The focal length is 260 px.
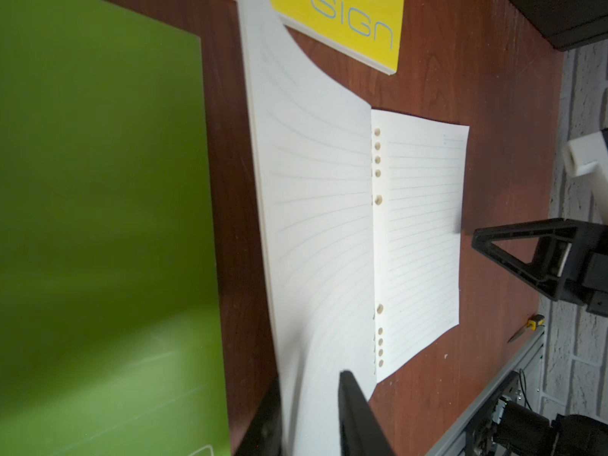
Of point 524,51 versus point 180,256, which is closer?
point 180,256

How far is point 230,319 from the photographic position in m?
0.142

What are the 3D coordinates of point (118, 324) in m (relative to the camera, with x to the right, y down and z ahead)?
(-0.080, 0.039, 0.114)

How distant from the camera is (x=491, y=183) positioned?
1.052 feet

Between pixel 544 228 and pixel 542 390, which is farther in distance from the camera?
pixel 542 390

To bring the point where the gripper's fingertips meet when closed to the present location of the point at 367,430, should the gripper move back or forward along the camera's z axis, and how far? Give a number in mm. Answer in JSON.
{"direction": "back", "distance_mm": 31}

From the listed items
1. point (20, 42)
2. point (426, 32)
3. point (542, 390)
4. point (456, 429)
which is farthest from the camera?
point (542, 390)

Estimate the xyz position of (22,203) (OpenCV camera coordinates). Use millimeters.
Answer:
(-100, -8, 96)

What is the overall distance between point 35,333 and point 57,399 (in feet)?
0.092

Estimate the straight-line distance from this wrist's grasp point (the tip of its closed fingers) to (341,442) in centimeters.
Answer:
2.1

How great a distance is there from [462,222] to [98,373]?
0.326 metres

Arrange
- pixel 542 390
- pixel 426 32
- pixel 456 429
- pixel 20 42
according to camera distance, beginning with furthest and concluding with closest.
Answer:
1. pixel 542 390
2. pixel 456 429
3. pixel 426 32
4. pixel 20 42

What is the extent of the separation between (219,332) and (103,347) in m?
0.048

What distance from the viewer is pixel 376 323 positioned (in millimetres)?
209

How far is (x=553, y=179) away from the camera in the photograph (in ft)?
1.751

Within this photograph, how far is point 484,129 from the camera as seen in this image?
296mm

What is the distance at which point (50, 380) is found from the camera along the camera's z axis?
0.340 feet

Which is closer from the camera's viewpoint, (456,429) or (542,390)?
(456,429)

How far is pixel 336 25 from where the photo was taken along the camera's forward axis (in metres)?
0.162

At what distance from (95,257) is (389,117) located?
7.82 inches

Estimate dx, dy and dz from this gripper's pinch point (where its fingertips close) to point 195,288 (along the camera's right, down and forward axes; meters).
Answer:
(-0.059, -0.023, 0.036)

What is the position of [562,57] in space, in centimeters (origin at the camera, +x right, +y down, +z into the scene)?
(48.5, -29.9, 45.5)

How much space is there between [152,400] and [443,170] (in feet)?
0.911

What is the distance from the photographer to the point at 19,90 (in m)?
0.093

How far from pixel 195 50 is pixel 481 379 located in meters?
0.497

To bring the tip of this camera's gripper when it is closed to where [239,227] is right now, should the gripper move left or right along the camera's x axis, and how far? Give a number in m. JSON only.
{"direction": "left", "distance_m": 0.040}

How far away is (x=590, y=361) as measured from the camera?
0.510 meters
